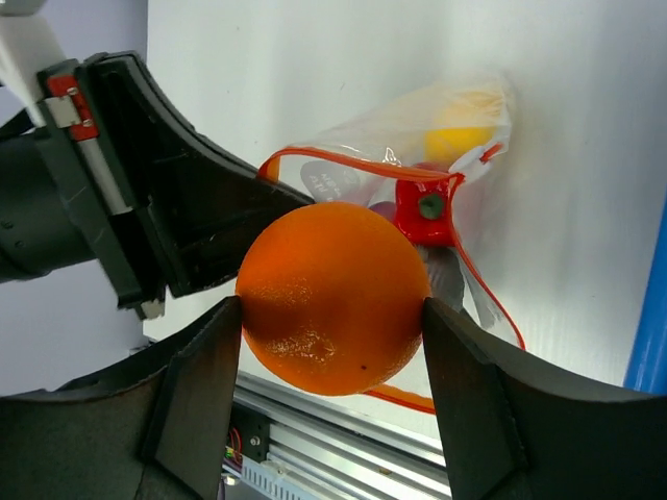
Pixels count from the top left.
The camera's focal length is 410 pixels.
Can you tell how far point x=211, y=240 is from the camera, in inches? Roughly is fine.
7 in
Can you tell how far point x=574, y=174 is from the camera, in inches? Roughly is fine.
14 in
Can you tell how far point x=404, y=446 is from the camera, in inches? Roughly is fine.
18 in
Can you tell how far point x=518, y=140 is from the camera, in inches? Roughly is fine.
15 in
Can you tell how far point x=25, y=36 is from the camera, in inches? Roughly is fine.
5 in
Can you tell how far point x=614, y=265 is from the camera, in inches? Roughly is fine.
13 in
